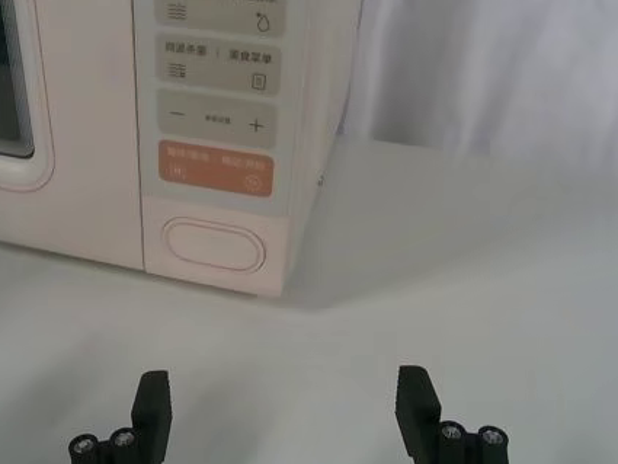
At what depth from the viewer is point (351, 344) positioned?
31.7 centimetres

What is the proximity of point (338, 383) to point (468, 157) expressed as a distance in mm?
306

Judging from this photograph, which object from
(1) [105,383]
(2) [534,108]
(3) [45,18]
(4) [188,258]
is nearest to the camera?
(3) [45,18]

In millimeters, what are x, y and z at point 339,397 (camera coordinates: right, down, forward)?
(14, 80, 286)

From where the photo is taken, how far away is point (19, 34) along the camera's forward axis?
0.849 feet

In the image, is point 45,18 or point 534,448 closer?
point 45,18

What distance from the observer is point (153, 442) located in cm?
15.1

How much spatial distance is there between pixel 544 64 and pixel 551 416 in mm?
384

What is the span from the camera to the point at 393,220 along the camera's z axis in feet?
1.40

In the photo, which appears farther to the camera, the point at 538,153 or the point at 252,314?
the point at 538,153

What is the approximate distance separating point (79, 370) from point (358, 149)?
324 millimetres

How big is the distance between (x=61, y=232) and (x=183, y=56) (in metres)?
0.14

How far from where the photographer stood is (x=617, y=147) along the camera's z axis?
1.956ft

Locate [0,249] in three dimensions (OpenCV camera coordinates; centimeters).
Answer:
(-19.3, 1.1, 34.3)

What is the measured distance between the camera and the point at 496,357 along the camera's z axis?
1.061ft

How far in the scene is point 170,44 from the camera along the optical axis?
0.812ft

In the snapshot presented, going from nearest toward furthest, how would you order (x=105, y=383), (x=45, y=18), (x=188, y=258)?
(x=45, y=18), (x=105, y=383), (x=188, y=258)

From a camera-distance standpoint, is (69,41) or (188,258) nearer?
(69,41)

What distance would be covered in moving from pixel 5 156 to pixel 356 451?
238 millimetres

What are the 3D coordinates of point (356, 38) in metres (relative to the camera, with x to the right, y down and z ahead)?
(0.048, -0.193, 0.567)

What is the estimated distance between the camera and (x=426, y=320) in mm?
341

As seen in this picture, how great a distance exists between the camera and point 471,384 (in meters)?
0.30

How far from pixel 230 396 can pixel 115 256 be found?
0.11 m
